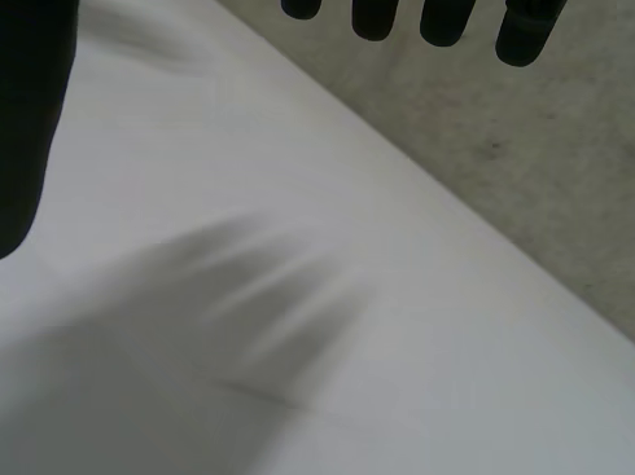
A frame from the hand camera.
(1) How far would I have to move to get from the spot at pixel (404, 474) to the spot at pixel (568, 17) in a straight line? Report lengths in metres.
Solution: The spot at pixel (568, 17) lies at a distance from the spot at pixel (404, 474) of about 0.542 m.
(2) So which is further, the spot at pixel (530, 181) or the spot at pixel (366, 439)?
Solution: From the camera's viewpoint, the farther of the spot at pixel (530, 181) and the spot at pixel (366, 439) is the spot at pixel (530, 181).
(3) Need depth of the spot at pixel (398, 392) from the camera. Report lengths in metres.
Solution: The range from the camera to the spot at pixel (398, 392) is 0.253 m.
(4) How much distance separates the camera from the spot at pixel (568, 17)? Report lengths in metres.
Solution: The depth at the spot at pixel (568, 17) is 0.566 m.
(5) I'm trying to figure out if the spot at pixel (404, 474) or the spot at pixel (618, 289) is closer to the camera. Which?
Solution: Between the spot at pixel (404, 474) and the spot at pixel (618, 289), the one more in the foreground is the spot at pixel (404, 474).
